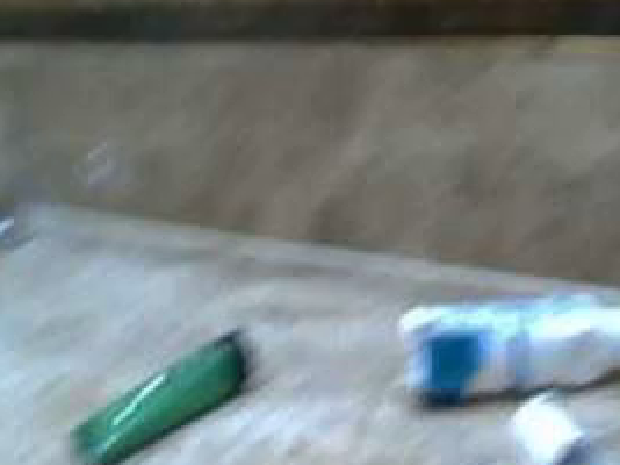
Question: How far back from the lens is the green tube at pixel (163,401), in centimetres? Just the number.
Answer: 43.5

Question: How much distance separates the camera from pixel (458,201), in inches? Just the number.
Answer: 21.6

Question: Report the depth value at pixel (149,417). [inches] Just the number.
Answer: 16.9

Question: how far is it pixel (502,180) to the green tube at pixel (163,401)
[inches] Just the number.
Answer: 9.9

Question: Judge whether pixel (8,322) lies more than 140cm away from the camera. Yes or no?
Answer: no

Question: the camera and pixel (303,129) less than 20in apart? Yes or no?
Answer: no

